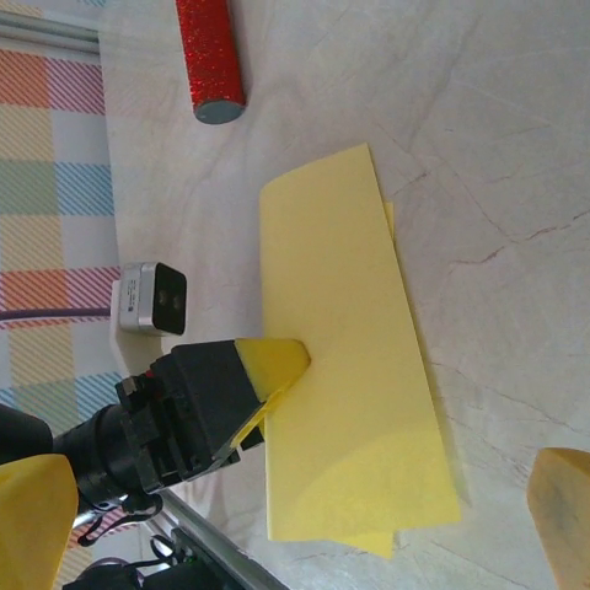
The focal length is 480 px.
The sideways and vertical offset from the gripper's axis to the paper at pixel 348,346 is 2.9 centimeters right and 7.6 centimeters down.
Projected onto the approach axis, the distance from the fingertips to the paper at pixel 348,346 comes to 16.9 centimeters.
